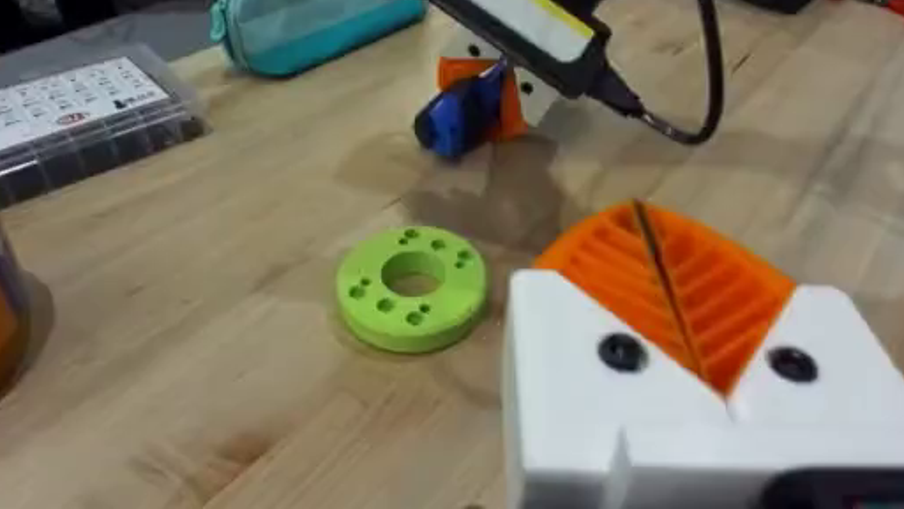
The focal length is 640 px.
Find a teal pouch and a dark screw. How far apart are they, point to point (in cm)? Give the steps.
Teal pouch: at (311, 2), depth ≈ 61.7 cm
Dark screw: at (620, 349), depth ≈ 14.3 cm
Difference in the image plane ≈ 29.3 cm
Depth difference = 61.7 - 14.3 = 47.4 cm
Straight-line distance = √(difference in the image plane² + depth difference²) = √(29.3² + 47.4²) = 55.7 cm
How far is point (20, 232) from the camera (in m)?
0.43
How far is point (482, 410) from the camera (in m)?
0.33
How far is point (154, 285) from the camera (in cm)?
39.4
